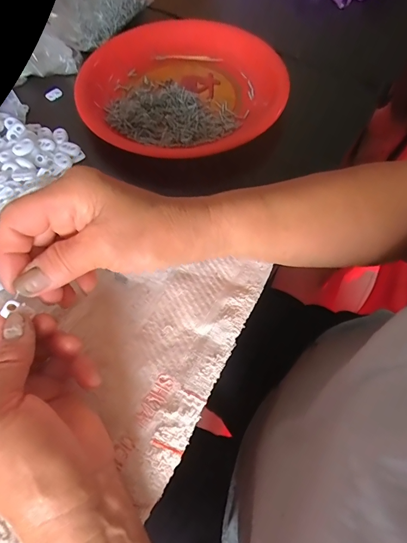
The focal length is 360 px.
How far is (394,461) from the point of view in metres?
0.183

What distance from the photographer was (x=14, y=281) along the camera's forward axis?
0.690 feet

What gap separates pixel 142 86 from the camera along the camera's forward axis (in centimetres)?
41.2

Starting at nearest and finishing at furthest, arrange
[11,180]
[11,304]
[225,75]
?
[11,304] → [11,180] → [225,75]

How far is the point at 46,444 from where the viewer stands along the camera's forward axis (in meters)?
0.181

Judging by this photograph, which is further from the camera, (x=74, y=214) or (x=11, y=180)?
(x=11, y=180)

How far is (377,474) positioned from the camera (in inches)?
7.28

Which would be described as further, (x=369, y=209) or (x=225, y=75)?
(x=225, y=75)

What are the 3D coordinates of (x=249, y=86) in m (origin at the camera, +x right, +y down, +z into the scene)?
(0.054, -0.216, 0.414)

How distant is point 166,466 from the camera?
23.3 cm

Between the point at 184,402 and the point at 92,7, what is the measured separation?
0.486 m

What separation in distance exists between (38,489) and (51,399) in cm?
6.5

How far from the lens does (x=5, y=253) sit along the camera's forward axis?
0.682 feet

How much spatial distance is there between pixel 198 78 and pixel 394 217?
11.07 inches

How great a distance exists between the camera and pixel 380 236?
0.282m

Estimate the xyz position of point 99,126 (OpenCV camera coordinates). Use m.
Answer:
(-0.108, -0.150, 0.367)

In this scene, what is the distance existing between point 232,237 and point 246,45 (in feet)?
1.003

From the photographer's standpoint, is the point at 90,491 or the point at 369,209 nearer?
the point at 90,491

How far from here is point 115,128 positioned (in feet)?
1.235

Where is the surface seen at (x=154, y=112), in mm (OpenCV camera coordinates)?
(-53, -172, 385)

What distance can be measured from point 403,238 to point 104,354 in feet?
0.830

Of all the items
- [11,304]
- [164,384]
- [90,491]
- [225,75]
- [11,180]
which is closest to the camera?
[90,491]

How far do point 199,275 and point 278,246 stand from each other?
0.232 feet
